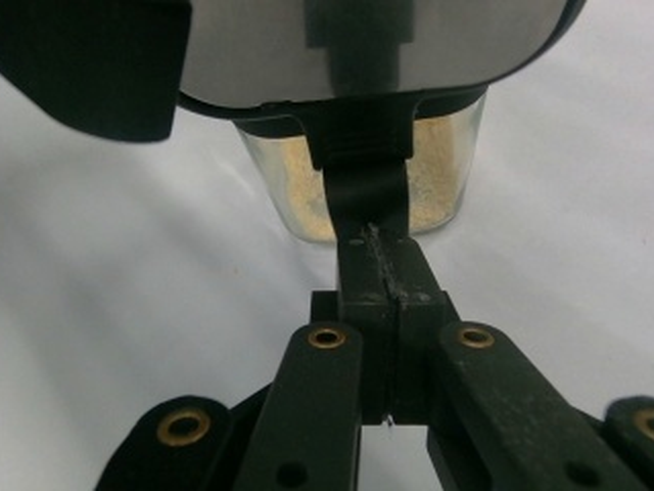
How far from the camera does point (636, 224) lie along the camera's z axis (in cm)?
15.4

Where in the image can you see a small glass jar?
(366, 193)

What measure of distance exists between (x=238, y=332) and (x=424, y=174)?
8.9 centimetres

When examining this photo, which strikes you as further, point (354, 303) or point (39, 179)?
point (39, 179)

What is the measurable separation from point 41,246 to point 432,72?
7.80 inches

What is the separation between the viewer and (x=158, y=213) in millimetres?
205

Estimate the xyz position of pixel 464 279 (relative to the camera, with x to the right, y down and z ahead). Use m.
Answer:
(0.050, 0.012, 0.158)

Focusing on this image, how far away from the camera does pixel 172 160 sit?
22.0 centimetres

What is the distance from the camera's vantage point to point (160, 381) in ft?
0.542

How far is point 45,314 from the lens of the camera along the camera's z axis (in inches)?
7.56

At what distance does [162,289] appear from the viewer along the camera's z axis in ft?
0.606

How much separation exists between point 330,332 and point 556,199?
0.431 feet

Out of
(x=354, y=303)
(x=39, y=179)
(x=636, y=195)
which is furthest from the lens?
(x=39, y=179)

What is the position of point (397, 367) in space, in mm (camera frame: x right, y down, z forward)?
(12, 21, 77)

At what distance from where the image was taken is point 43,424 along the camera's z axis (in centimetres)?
16.8

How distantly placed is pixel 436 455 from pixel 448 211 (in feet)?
0.356

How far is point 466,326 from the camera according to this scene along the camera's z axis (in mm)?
73

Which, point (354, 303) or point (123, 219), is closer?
point (354, 303)
